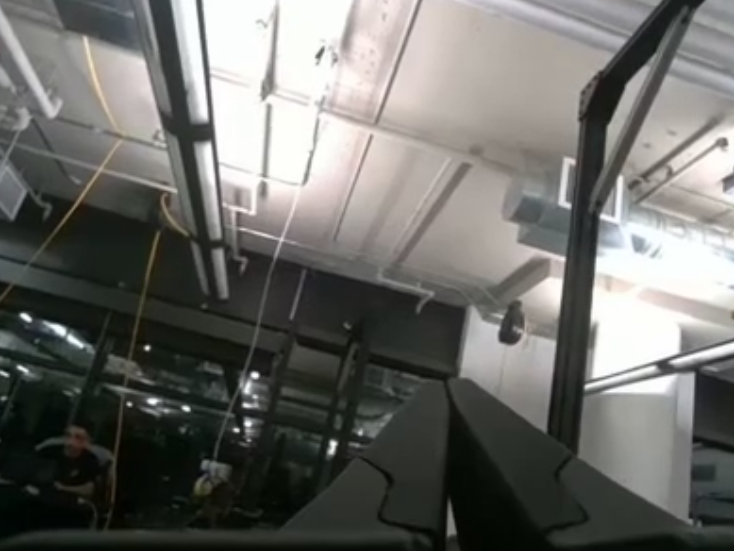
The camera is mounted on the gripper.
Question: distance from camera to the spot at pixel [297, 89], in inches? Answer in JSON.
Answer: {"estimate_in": 104.1}

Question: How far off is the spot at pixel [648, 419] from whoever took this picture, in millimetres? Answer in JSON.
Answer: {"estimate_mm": 3675}

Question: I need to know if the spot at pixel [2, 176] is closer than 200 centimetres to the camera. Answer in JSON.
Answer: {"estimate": false}

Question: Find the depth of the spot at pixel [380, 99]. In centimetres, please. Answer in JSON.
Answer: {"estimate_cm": 255.6}

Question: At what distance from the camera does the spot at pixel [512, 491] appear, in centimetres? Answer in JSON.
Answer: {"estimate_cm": 6.6}

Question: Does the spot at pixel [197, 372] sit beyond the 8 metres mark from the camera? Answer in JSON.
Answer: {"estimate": false}

